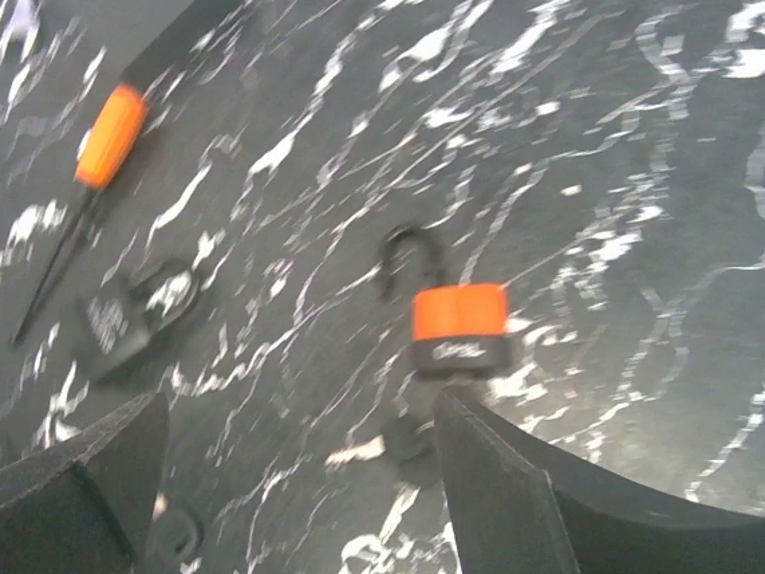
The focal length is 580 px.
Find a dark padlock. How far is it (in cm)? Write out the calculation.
Position in the image: (135, 307)
Endpoints: (73, 353), (194, 274)
Size in the image = √((194 − 73)² + (353 − 274)²) = 145 px
True size ≈ 8.4 cm
Distance = focal length × true size ÷ size in the image = 580 × 8.4 ÷ 145 = 33.6 cm
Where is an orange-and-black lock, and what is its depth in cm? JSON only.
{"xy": [460, 311], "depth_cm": 27.2}
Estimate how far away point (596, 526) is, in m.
0.07
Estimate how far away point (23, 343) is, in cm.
38.6
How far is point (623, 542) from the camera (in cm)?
6.0
